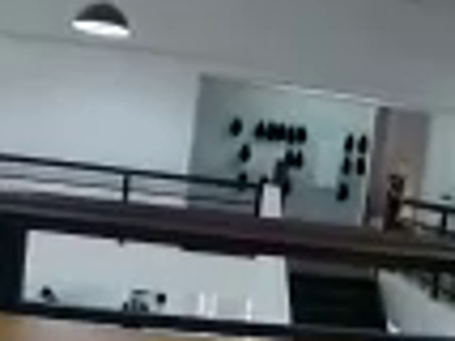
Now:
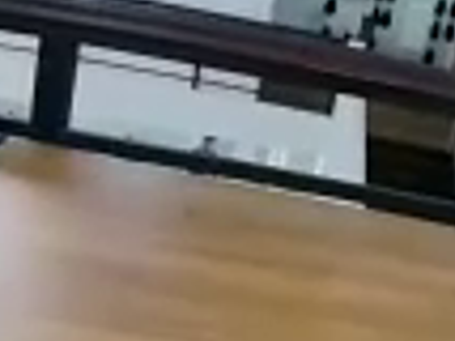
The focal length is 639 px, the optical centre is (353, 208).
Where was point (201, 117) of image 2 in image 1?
[138, 273]
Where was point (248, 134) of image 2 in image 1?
[179, 285]
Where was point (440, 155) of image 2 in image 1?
[361, 283]
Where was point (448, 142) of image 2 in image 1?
[368, 271]
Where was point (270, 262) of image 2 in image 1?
out of view
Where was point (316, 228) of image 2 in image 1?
out of view
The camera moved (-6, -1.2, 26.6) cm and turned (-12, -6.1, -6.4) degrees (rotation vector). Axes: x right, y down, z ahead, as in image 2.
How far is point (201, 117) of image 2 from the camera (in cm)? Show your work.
Match in image 1: (138, 273)
Lens distortion: too large to triangulate
Depth ≈ 574.0 cm
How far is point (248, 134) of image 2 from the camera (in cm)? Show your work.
Match in image 1: (179, 285)
Lens distortion: small
Without the rotation = (179, 285) rotated by (12, 6.1, 6.4) degrees = (251, 135)
Disparity in x = 251 − 248 = 3 px, too small to triangulate
Depth ≈ 578.8 cm
